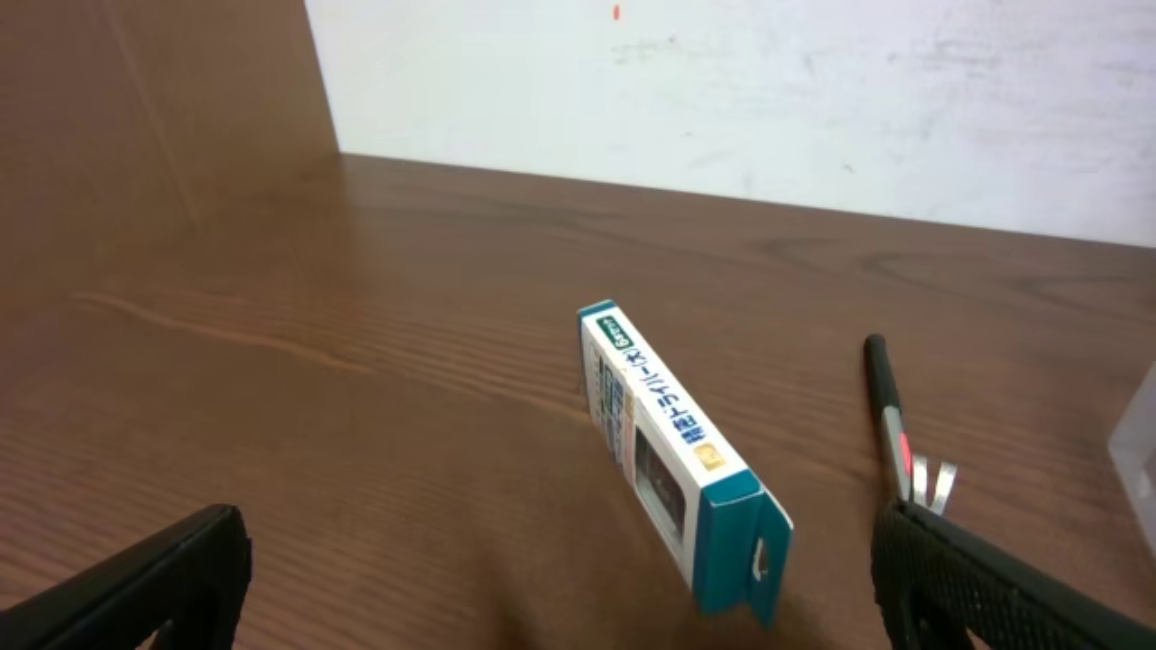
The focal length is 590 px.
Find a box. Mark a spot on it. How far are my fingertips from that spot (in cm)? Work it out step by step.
Where the fingertips would meet: at (575, 533), depth ≈ 9.5 cm
Box: at (719, 520), depth ≈ 20.9 cm
Ahead = object depth − fingertip depth = 20.9 − 9.5 = 11.4 cm
Right of the fingertips ≈ 5.0 cm
Down from the fingertips ≈ 3.6 cm
Distance = √(ahead² + right² + down²) = √(11.4² + 5.0² + 3.6²) = 13.0 cm
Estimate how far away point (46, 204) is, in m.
0.439
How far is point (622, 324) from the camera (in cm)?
28.9
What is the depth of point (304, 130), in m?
0.671
